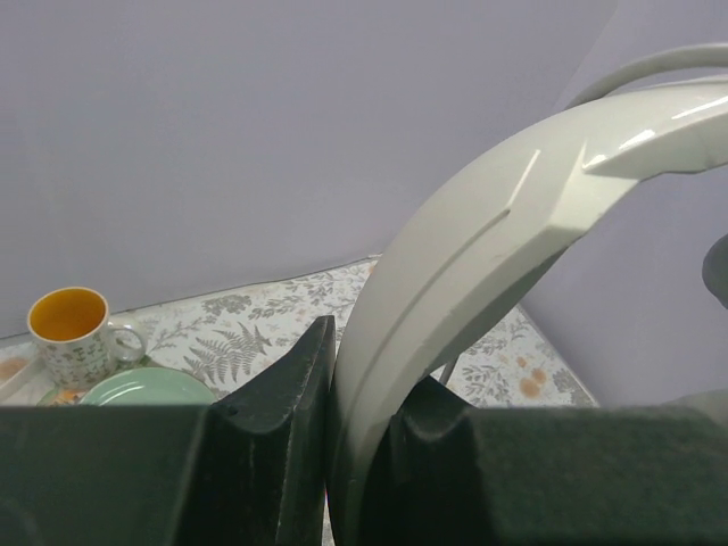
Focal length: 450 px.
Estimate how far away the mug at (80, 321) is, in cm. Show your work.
Physical size ≈ 13.0 cm
Edge pixels: (63, 289), (109, 374)
Apparent size = √((109 − 63)² + (374 − 289)²) = 97 px
Depth = focal length × physical size / apparent size = 450 × 13.0 / 97 = 60.3 cm
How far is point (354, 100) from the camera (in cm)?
62.8
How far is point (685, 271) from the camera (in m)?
0.695
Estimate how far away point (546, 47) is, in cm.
71.6
